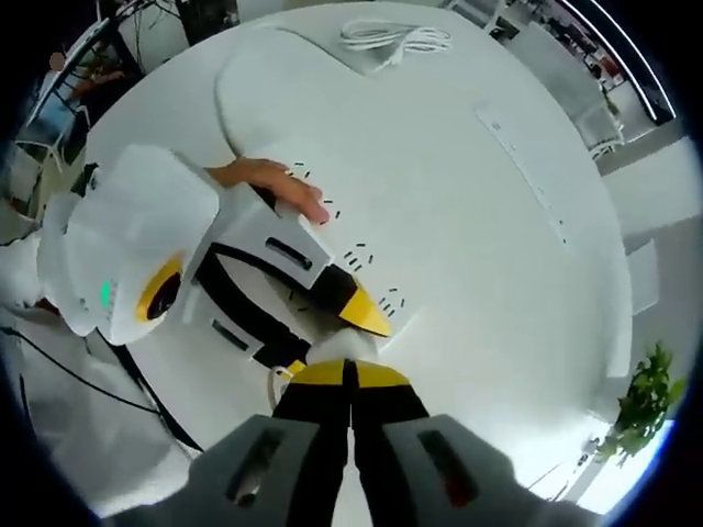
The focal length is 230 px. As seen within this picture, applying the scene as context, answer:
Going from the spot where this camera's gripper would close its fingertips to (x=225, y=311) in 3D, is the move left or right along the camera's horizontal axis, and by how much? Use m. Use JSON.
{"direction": "left", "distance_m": 0.085}

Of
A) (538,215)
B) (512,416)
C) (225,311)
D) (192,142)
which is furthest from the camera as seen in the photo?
(538,215)

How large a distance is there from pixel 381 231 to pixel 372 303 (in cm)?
9.9

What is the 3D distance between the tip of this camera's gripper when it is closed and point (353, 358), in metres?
0.010

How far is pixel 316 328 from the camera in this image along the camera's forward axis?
0.175m

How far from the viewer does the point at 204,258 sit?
0.370 feet

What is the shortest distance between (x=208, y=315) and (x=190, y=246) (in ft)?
0.219

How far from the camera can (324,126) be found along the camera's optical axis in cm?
22.4

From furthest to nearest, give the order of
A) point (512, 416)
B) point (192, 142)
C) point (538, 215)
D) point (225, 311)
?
point (538, 215)
point (512, 416)
point (192, 142)
point (225, 311)

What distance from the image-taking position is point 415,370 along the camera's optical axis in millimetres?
206

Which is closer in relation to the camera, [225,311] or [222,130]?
[225,311]

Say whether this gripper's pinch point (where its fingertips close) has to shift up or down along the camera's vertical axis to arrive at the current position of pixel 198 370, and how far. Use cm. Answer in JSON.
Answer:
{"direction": "down", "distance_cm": 4.9}

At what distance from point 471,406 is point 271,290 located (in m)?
0.261

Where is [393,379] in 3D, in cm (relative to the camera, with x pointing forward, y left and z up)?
(8.4, -1.8, -4.7)

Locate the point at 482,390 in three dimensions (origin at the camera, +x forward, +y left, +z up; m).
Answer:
(0.215, -0.160, -0.154)

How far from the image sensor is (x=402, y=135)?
0.784 feet

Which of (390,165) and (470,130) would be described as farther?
(470,130)

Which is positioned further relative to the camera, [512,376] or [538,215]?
[538,215]

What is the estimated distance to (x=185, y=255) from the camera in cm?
6.9

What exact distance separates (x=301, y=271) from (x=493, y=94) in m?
0.489

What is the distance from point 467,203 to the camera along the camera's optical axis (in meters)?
0.241

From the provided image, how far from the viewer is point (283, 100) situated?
222 mm

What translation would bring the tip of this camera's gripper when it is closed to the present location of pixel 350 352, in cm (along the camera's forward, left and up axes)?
(0.2, 1.1, 0.2)

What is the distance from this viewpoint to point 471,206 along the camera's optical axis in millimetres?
242

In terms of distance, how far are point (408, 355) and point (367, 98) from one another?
0.990ft

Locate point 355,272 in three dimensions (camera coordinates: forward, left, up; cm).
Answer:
(19.3, -0.4, -0.9)
